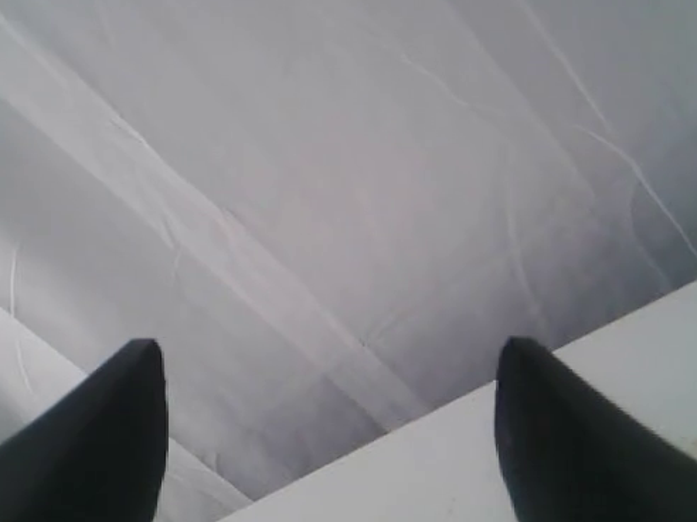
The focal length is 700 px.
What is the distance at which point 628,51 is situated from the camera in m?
0.561

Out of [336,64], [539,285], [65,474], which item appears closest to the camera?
[65,474]

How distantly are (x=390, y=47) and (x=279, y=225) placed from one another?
0.193 meters

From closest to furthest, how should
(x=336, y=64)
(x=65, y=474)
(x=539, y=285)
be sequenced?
(x=65, y=474)
(x=336, y=64)
(x=539, y=285)

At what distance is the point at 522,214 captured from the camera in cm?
64.3

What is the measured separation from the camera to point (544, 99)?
1.907ft

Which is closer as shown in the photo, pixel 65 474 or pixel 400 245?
pixel 65 474

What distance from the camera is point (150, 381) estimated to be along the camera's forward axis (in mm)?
108

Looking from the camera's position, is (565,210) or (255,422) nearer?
(565,210)

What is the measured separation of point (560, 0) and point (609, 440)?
519 mm

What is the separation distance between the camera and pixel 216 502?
2.777 ft

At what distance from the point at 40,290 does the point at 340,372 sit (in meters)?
0.313

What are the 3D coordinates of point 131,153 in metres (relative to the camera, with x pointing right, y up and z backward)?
(-0.191, 0.094, -0.601)

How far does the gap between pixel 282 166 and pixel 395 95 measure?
118 millimetres

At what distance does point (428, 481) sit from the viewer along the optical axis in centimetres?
65.7

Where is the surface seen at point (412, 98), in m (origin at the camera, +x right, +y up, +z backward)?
(0.054, 0.136, -0.578)

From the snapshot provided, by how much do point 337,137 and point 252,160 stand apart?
7.8cm

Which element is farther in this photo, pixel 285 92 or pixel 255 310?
pixel 255 310

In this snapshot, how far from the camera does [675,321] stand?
617mm

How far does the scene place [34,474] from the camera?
0.078 m

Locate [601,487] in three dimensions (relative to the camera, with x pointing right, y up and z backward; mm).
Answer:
(28, -25, -83)

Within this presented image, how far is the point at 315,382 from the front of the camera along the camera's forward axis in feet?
2.462

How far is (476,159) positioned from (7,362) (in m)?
0.524
